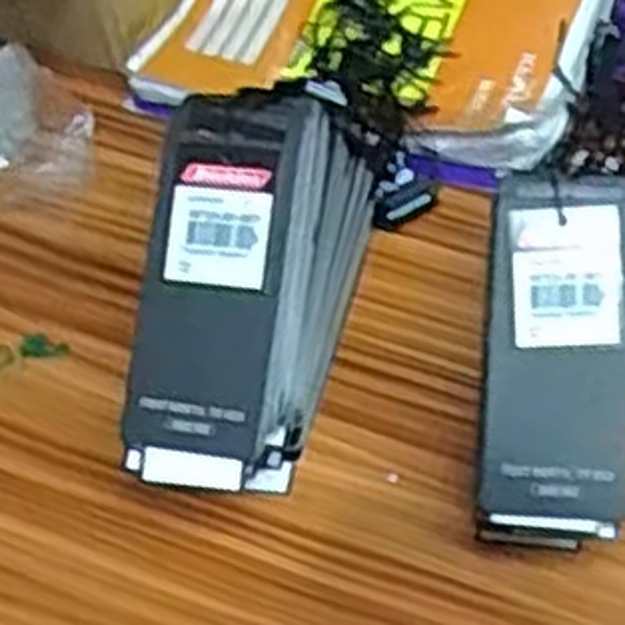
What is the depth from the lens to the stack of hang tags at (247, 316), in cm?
47.5
